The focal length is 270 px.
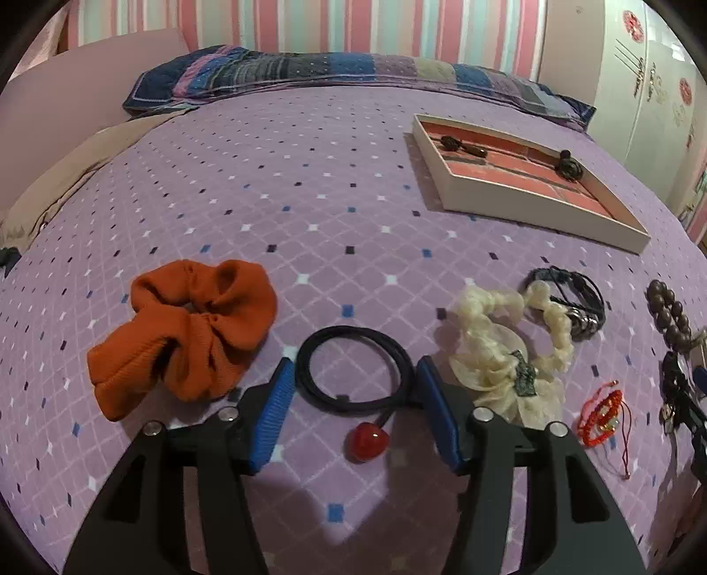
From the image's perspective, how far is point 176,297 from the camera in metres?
0.117

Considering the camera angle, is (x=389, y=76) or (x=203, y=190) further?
(x=389, y=76)

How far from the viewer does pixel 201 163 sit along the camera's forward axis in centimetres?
30.5

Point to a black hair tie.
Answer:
(354, 372)

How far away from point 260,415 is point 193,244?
0.165 metres

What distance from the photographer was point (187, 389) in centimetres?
8.3

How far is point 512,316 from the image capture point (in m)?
0.136

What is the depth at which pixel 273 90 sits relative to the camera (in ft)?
2.548

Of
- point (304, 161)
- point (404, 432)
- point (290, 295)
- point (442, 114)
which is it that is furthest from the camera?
point (442, 114)

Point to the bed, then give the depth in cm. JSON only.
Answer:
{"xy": [309, 176], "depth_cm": 26.0}

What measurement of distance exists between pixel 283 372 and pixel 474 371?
0.265 ft

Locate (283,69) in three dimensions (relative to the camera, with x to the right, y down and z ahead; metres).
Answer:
(-0.267, -0.836, 0.757)

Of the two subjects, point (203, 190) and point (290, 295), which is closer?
point (290, 295)

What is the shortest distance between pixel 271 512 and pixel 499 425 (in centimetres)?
9.2

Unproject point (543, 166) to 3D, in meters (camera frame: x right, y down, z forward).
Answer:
(0.328, -0.213, 0.351)

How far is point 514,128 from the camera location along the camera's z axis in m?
0.523

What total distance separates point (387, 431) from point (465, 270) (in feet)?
0.388

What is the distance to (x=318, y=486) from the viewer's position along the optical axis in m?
0.089

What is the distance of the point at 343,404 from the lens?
111mm
